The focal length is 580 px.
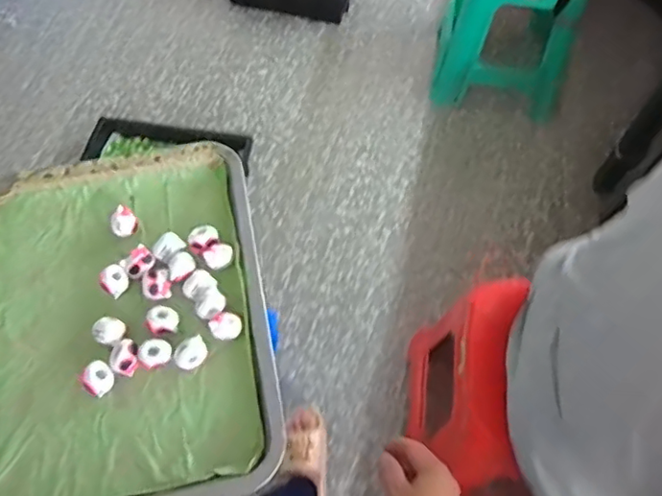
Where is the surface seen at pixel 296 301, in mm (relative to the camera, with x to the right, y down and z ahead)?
(-80, 124, 1434)

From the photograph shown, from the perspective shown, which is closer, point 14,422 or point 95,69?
point 14,422

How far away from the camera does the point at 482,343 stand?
94.9cm

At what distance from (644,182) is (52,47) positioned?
1778 millimetres

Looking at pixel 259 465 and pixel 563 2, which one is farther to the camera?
pixel 563 2

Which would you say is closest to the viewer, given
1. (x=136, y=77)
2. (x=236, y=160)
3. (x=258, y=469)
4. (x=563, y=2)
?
(x=258, y=469)

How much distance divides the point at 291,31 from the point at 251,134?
1.354 ft

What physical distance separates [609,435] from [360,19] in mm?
1513

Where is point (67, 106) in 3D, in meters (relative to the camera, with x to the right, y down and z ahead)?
(-0.775, -0.422, 1.702)

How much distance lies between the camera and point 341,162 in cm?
160.0

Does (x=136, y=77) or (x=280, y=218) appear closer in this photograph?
(x=280, y=218)

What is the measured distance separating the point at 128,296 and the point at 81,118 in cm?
137.7

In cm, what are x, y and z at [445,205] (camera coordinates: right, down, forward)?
(31.3, -11.9, 154.5)

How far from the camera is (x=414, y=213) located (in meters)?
1.524

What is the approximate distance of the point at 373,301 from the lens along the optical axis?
1.435 meters

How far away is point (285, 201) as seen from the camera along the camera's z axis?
1.541 m

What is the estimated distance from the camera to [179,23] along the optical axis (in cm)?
181.5

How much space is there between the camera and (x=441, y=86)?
159.9cm

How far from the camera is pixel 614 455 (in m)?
0.627

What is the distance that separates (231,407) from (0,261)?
0.813ft

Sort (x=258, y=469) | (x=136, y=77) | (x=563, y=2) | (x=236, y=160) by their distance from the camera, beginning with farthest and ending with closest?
1. (x=136, y=77)
2. (x=563, y=2)
3. (x=236, y=160)
4. (x=258, y=469)

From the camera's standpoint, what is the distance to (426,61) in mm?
1700

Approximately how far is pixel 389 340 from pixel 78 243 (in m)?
0.959
